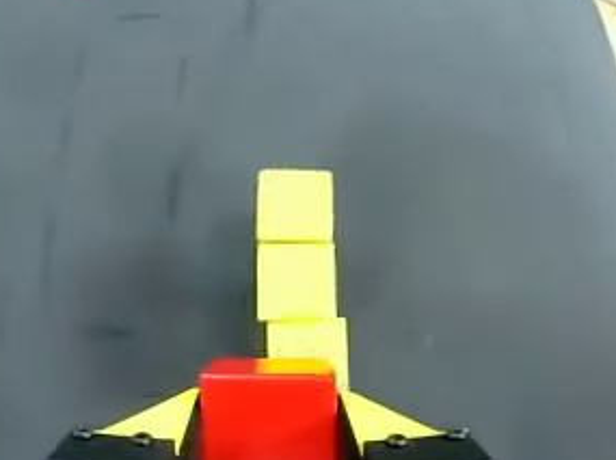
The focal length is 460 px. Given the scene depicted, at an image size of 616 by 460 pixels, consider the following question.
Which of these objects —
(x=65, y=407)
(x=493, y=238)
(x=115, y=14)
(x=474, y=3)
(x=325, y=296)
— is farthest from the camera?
(x=474, y=3)

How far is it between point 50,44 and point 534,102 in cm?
38.6

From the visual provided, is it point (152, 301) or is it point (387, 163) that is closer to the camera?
point (152, 301)

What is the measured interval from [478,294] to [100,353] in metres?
0.239

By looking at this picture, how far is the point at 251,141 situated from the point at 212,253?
0.254ft

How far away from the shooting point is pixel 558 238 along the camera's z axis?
0.959 ft

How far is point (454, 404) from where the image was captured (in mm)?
259

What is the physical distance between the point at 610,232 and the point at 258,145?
10.81 inches

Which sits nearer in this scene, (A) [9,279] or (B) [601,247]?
(A) [9,279]

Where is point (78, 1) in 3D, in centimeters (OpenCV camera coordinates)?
(-18.7, -19.2, 30.9)

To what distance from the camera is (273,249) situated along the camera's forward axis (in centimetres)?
18.3

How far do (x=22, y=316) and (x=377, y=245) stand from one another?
0.762 feet

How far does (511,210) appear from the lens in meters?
0.294

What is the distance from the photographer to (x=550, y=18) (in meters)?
0.347

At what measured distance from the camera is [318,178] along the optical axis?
0.629ft

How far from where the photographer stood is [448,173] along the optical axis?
29.6 cm

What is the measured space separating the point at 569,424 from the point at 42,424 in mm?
352

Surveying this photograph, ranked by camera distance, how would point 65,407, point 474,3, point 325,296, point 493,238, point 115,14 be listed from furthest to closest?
point 474,3 > point 115,14 > point 493,238 > point 65,407 > point 325,296

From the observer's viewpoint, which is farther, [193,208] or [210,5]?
[210,5]

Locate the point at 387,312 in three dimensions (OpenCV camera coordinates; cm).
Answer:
(4.9, 5.0, 27.0)

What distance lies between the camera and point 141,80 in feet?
0.966

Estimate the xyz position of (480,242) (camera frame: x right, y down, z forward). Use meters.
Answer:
(0.115, 0.009, 0.286)

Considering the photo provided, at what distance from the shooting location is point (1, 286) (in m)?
0.251
